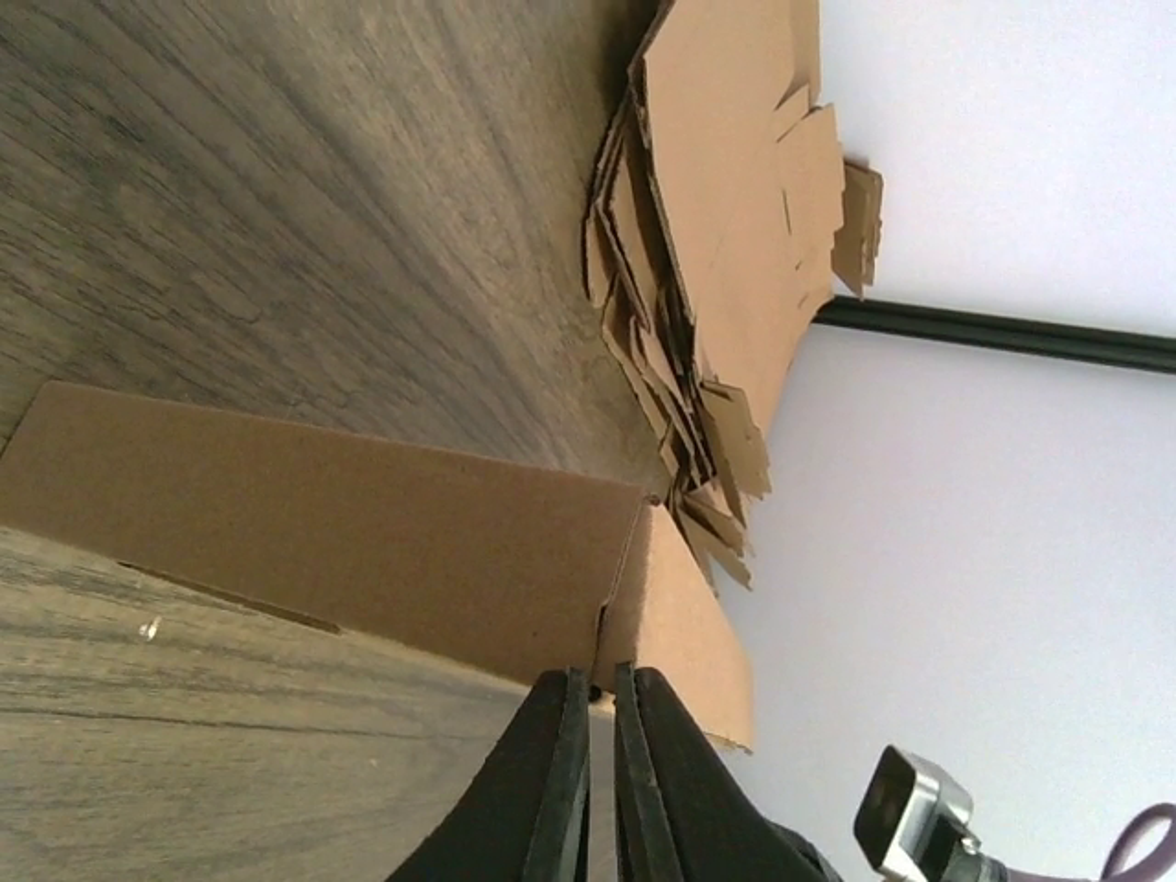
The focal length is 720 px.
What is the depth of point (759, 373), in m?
0.603
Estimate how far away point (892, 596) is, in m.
0.773
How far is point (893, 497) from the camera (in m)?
0.812
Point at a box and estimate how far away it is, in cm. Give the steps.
Pixel: (511, 570)
Edge pixels: (366, 633), (418, 448)
Size in pixels = sqrt((418 - 366)**2 + (633 - 448)**2) = 192 px
Actual size ~ 2.9 cm
Distance from the camera = focal length * actual size / size in pixels = 720 * 2.9 / 192 = 10.9 cm
